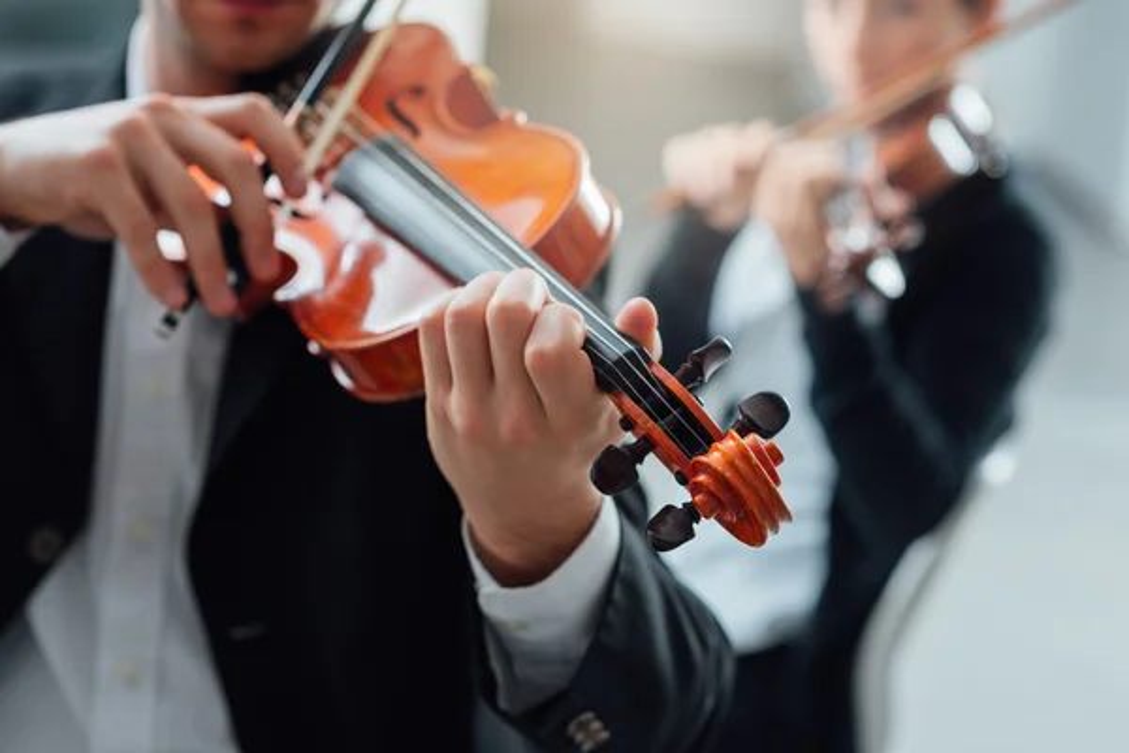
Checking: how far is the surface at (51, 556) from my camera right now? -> 1097 mm
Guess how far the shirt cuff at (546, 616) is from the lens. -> 976 mm
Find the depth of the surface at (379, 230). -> 1051 mm
